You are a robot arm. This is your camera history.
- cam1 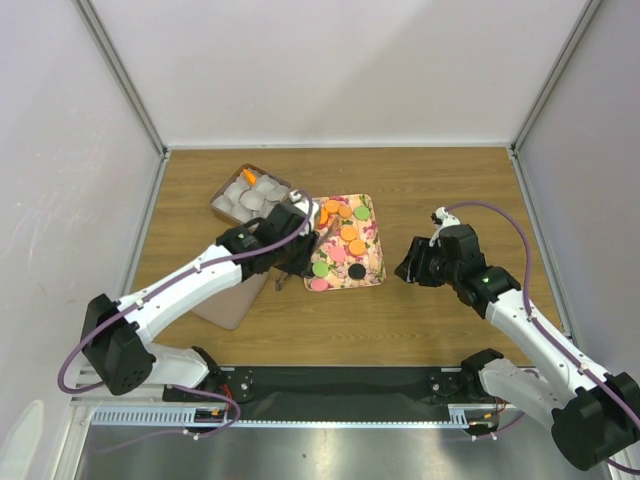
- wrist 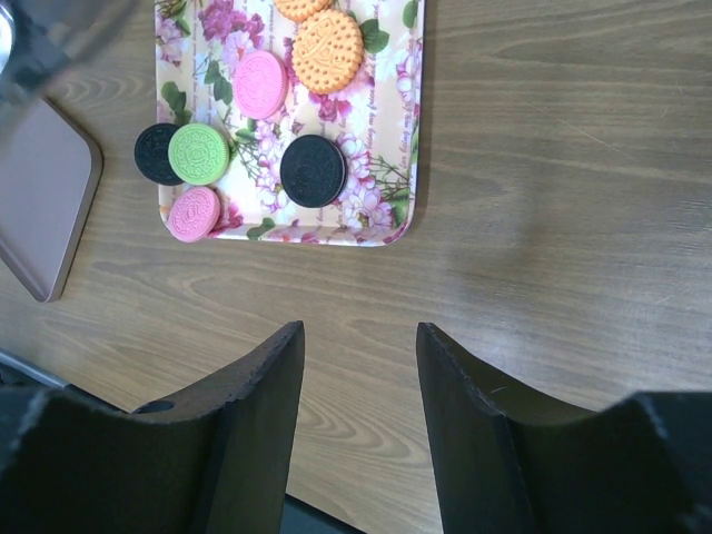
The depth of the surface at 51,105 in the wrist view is 41.9 centimetres.
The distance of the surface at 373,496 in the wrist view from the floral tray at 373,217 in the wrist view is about 19.2 centimetres.
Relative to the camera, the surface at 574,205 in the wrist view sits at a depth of 22.6 centimetres.
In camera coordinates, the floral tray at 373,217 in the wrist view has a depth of 27.5 centimetres.
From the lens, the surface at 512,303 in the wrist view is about 24.5 centimetres away.
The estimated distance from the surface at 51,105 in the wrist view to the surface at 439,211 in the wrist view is 40.3 centimetres.
